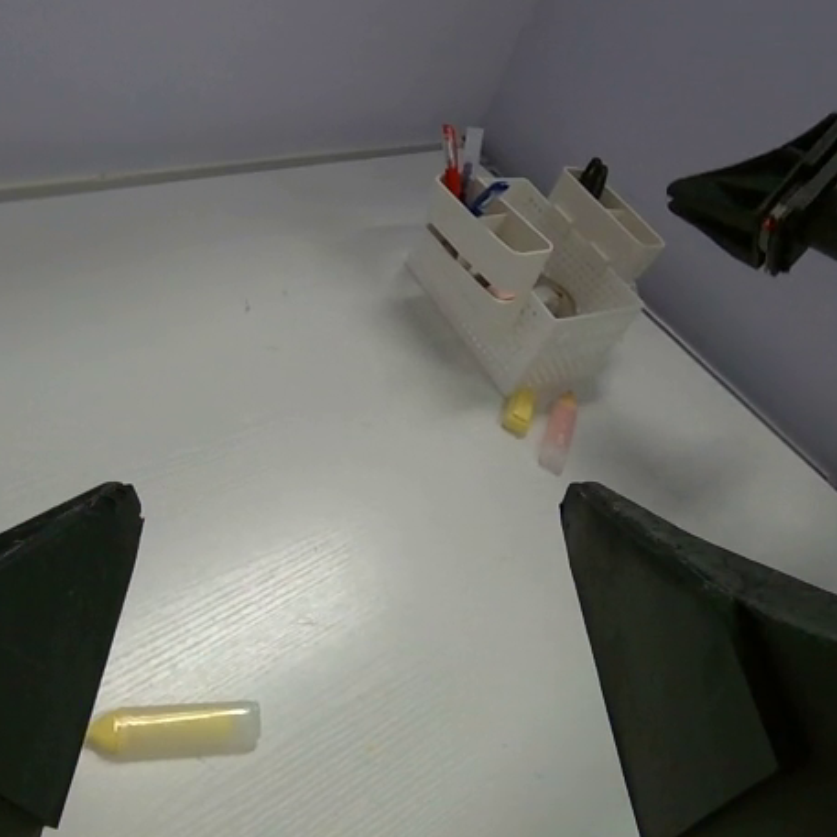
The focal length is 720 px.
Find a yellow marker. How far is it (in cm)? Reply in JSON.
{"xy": [198, 728], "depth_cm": 39.6}
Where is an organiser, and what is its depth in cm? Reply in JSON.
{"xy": [524, 347], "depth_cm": 62.9}
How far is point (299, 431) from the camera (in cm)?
56.5
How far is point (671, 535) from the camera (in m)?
0.107
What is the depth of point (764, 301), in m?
0.792
